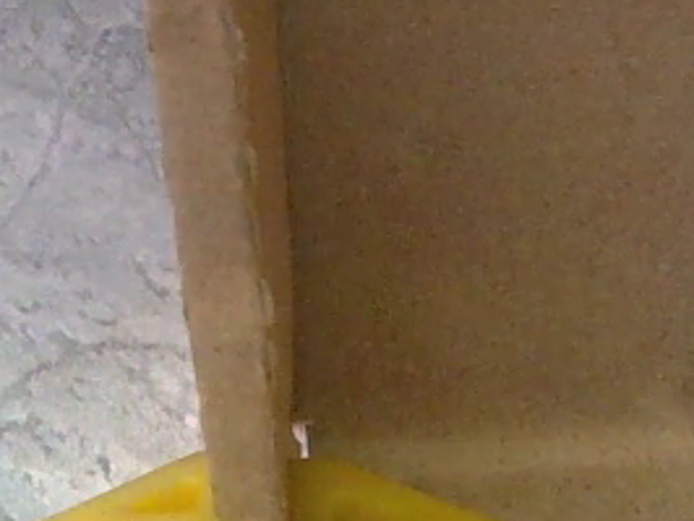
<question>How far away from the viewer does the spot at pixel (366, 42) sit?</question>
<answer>Roughly 98 millimetres.</answer>
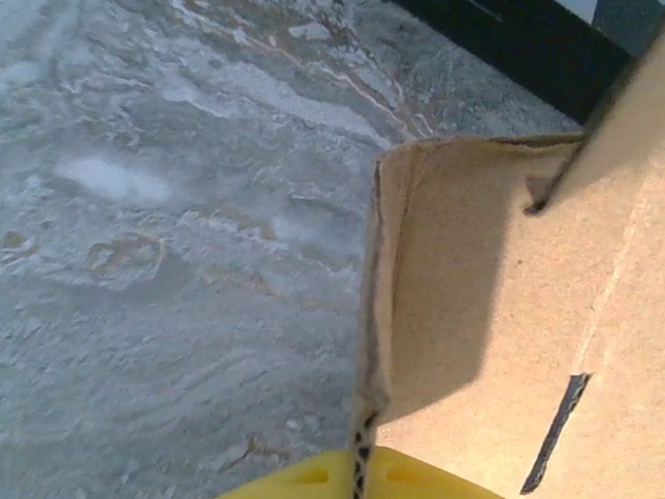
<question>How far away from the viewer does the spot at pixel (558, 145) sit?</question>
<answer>Roughly 101 millimetres.</answer>
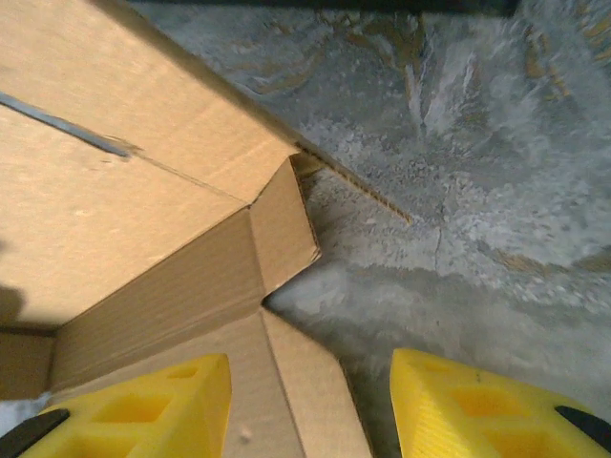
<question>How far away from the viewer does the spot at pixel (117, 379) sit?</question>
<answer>Roughly 193 millimetres.</answer>
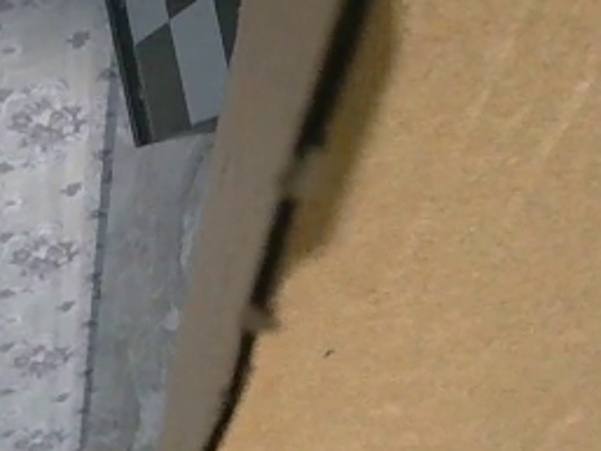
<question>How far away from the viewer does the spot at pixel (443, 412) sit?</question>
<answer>Roughly 153 millimetres.</answer>
